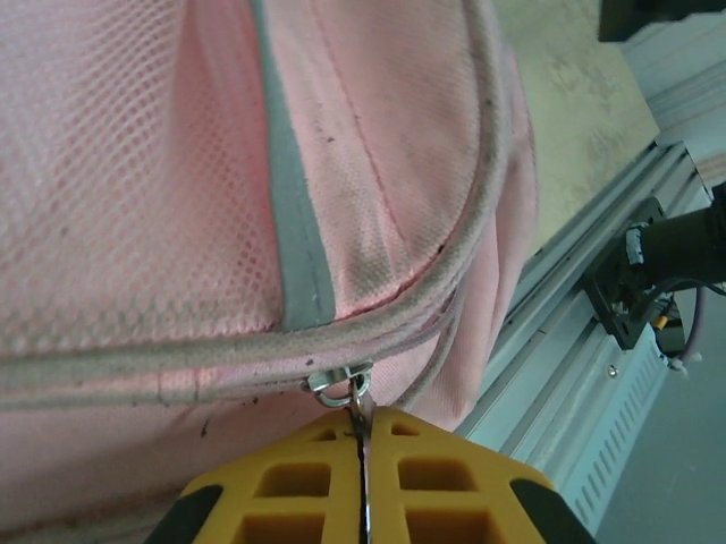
(1) Quick check: how far is the spot at pixel (563, 311) from the spot at pixel (664, 269)? (in cm) Digits only.
Solution: 12
(2) Which sits further from the lens, the spot at pixel (546, 394) or the spot at pixel (619, 151)?
Solution: spot at pixel (619, 151)
(3) I'm trying to figure out if the spot at pixel (644, 343) or the spot at pixel (534, 365) is closer to the camera. Which?
Solution: spot at pixel (534, 365)
(4) Under 20 cm from the camera, the spot at pixel (563, 311)? True or false?
Solution: false
(5) What's the camera's distance to the spot at pixel (664, 269)? (in cm) Digits only.
Solution: 36
(6) Distance between the spot at pixel (546, 394) and the spot at pixel (553, 177) please
(in cm) Digits only.
Solution: 18
(7) What is the depth value of the spot at pixel (553, 177)? (in cm) Digits only.
Solution: 35
